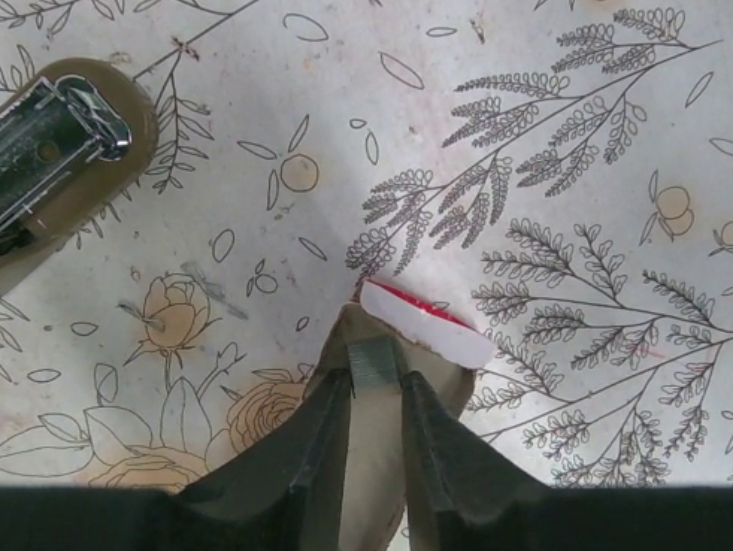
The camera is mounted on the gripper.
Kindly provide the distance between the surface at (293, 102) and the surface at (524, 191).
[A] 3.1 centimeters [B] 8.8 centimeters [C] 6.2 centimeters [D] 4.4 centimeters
C
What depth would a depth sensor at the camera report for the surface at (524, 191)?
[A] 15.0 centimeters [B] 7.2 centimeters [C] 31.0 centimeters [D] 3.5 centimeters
A
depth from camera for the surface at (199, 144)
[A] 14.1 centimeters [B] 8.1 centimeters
A
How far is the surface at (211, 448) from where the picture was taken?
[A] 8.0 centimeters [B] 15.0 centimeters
B
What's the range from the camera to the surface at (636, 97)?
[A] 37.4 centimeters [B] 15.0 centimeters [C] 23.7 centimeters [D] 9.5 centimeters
B
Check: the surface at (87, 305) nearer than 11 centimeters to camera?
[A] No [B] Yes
A
